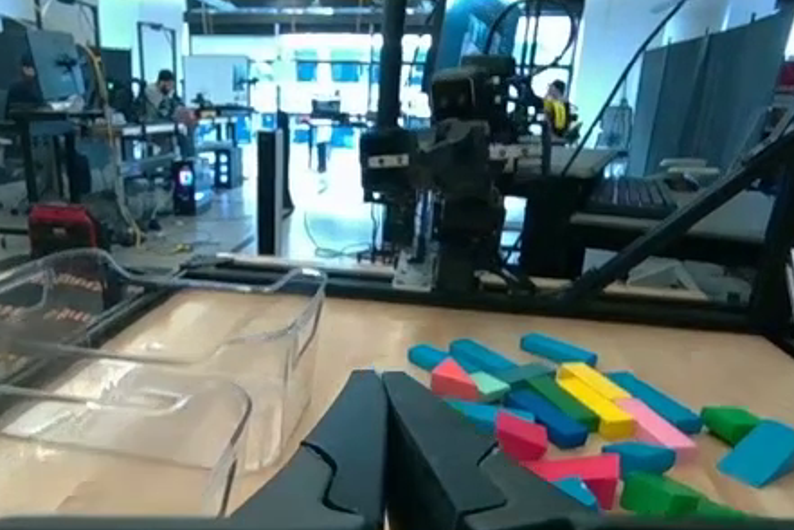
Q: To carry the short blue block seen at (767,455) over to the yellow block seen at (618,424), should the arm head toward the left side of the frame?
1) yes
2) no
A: 1
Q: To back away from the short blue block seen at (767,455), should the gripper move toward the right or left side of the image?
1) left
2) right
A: 1
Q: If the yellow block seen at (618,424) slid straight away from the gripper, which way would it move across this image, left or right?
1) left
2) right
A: 2
